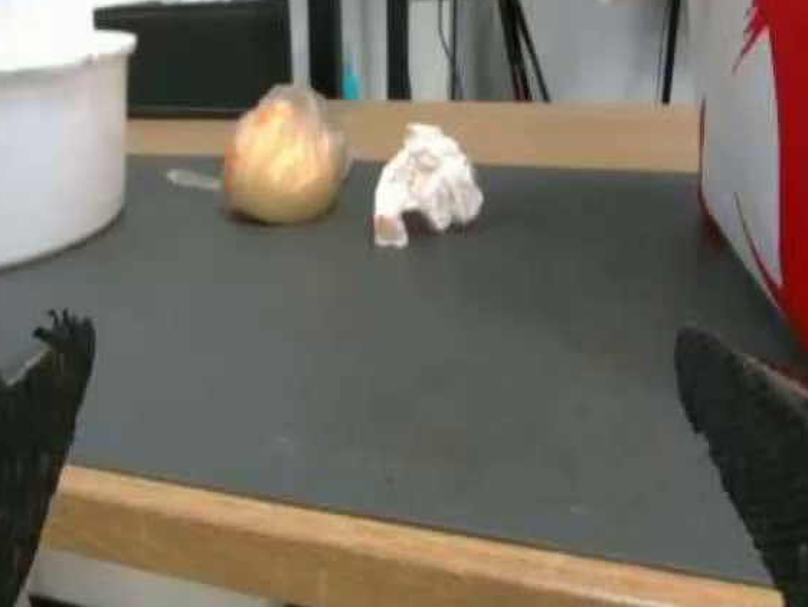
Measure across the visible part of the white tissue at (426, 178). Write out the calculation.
Real size ~ 6.7 cm
Edges: (374, 197), (469, 163)
Size in pixels = sqrt((469 - 374)**2 + (197 - 163)**2) = 101 px
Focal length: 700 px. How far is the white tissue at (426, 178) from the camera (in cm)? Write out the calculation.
Distance from the camera = focal length * real size / size in pixels = 700 * 6.7 / 101 = 46.4 cm
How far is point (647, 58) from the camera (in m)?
2.664
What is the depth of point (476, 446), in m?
0.284
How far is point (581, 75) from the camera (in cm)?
275.3
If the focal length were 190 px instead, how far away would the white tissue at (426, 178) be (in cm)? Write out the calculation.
Distance from the camera = focal length * real size / size in pixels = 190 * 6.7 / 101 = 12.6 cm
